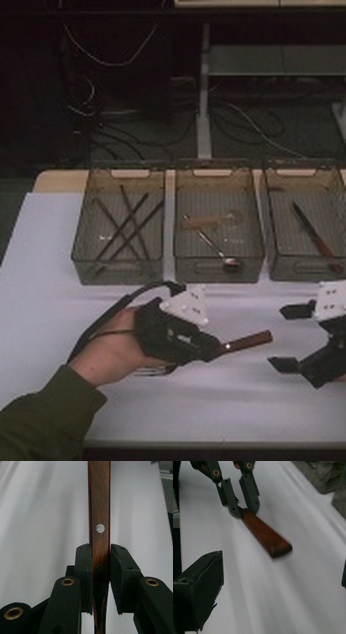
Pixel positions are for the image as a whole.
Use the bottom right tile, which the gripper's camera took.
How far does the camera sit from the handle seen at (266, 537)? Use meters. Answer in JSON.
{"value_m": 0.155}
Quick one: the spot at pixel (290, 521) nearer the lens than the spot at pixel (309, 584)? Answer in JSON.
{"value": false}
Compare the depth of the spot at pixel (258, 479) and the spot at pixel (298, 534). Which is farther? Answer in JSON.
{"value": "spot at pixel (258, 479)"}
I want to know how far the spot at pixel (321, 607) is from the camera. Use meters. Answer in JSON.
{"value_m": 0.180}
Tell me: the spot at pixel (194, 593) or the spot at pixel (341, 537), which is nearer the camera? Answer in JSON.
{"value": "spot at pixel (194, 593)"}
